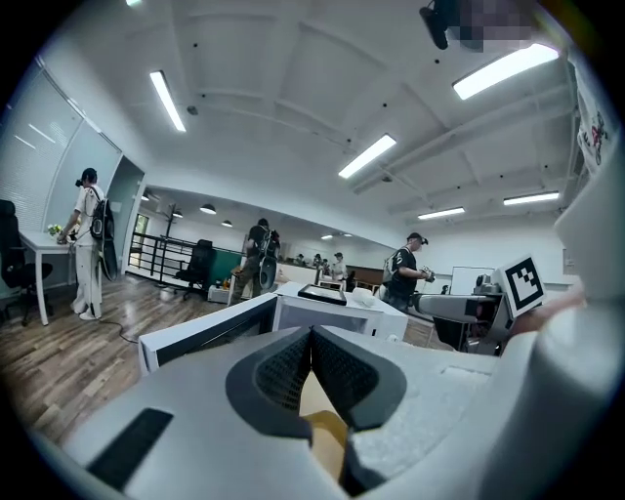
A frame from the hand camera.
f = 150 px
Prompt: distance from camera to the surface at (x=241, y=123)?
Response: around 2.49 metres

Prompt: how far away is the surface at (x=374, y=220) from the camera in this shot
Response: around 4.42 metres

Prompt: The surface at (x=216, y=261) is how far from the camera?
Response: around 2.85 metres

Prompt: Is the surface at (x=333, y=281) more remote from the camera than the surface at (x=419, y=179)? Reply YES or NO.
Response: YES

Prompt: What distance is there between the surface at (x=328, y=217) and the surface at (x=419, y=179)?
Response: around 2.51 metres

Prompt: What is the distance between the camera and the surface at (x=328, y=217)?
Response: around 3.82 metres

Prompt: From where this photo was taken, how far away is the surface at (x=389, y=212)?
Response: around 4.58 metres

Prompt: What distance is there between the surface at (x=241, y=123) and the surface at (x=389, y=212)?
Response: around 4.91 metres

